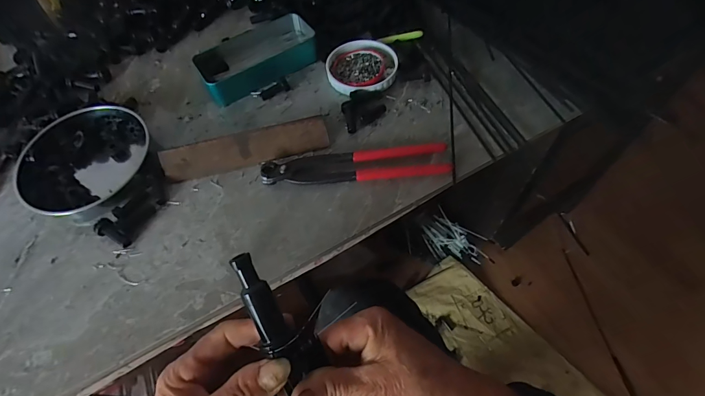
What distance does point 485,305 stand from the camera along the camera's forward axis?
1102 millimetres

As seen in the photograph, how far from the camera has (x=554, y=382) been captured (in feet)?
3.236

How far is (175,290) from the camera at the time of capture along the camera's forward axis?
354 millimetres

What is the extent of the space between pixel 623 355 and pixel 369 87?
3.545 ft

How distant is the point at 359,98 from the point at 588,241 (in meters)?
1.094

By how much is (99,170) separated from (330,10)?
0.365 metres

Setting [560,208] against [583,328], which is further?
[560,208]

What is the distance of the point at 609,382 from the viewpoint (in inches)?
39.20

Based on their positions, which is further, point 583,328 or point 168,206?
point 583,328

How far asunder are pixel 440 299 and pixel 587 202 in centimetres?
57.6

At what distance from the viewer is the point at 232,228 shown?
38.4 cm

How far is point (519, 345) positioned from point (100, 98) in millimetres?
1104

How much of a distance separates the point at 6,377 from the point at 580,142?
3.717ft

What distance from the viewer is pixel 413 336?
0.258 metres

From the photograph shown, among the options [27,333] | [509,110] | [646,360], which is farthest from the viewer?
[646,360]

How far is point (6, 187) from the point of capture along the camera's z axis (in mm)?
435

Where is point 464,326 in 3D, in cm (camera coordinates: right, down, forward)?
(32.1, 36.8, 108.1)

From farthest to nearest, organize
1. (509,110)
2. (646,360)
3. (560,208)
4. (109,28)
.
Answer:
1. (560,208)
2. (646,360)
3. (109,28)
4. (509,110)

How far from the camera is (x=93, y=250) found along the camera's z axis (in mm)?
384

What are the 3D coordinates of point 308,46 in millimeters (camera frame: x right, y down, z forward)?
(-58, -201, 500)

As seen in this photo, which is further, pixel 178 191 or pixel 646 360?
pixel 646 360

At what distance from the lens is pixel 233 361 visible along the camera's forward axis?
0.839 feet

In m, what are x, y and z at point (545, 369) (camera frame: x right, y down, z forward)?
(0.514, 0.459, 1.008)
